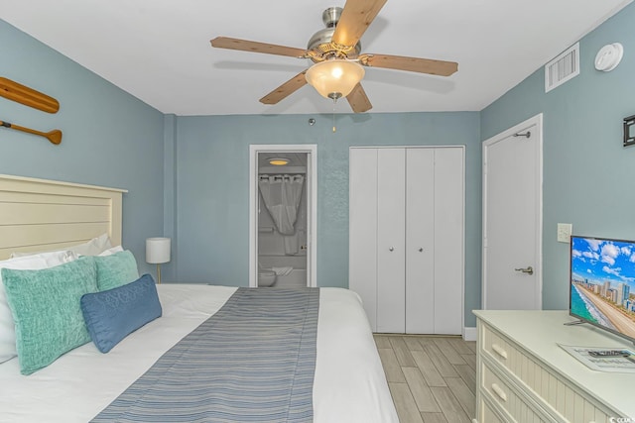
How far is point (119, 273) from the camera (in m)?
1.849
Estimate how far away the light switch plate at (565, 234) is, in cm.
220.7
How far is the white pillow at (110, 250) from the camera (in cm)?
212.7
